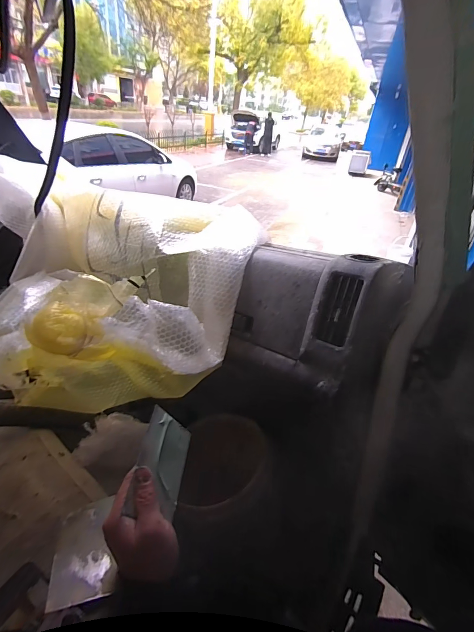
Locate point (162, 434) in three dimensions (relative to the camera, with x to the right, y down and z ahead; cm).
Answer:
(-10.4, 16.6, 45.2)

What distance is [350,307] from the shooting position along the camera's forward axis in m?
0.510

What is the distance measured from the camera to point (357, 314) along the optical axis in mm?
504

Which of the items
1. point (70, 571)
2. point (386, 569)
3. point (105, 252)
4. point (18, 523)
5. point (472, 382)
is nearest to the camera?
point (70, 571)

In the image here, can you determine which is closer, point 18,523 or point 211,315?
point 18,523

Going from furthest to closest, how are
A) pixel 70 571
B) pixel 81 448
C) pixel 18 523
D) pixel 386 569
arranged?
pixel 386 569
pixel 81 448
pixel 18 523
pixel 70 571

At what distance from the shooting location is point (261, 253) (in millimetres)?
643

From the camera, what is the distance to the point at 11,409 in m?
0.612

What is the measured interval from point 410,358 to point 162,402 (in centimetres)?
91.7

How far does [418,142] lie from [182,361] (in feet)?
1.573

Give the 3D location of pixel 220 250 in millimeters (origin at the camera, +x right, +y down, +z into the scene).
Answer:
(-34, -135, 664)

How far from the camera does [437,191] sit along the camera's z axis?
1.415 ft

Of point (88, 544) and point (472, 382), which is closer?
point (88, 544)

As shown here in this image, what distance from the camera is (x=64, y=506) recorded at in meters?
0.489

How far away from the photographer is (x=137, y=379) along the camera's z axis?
687mm

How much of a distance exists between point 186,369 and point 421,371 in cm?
45.8

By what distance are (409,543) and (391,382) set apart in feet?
1.355

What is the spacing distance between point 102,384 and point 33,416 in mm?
151

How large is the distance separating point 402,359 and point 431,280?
0.179m

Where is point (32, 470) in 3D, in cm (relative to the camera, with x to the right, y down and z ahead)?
(-35.0, 26.3, 55.2)

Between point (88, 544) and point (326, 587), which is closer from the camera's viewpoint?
point (88, 544)

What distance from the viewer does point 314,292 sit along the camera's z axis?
55.6 cm

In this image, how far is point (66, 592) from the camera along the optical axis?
1.252 ft
